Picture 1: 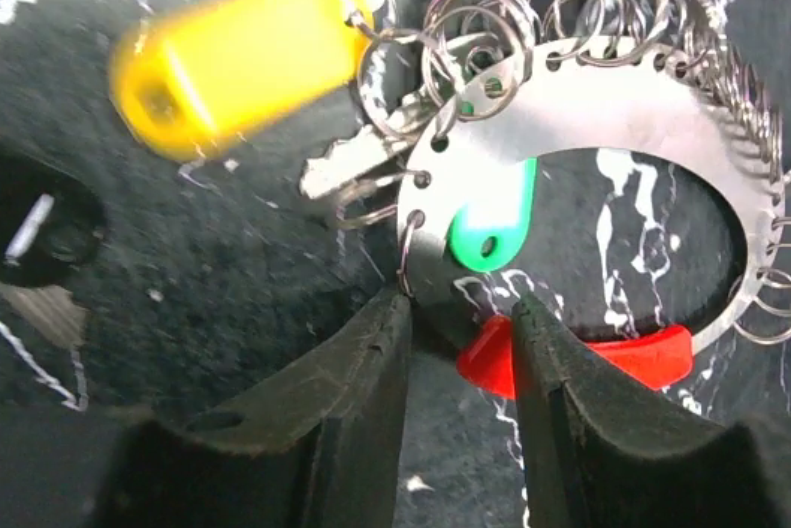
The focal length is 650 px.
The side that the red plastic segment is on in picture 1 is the right.
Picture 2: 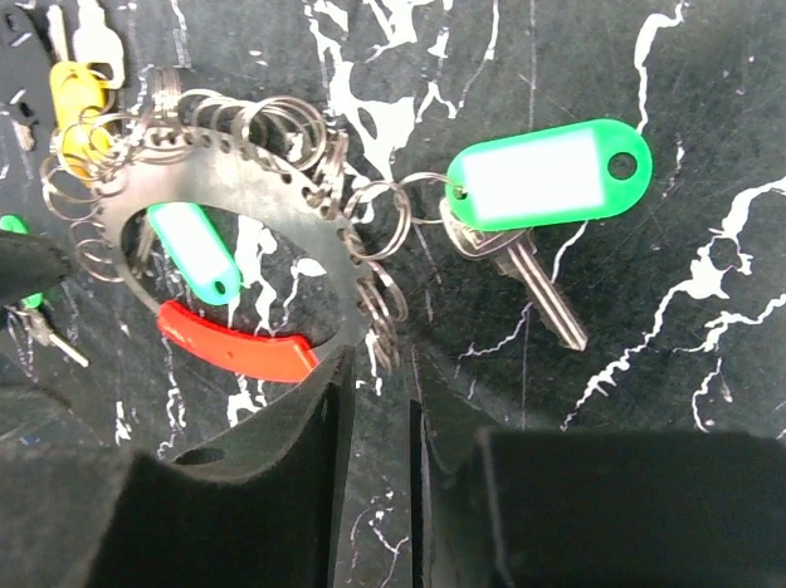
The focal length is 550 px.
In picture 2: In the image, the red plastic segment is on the left.
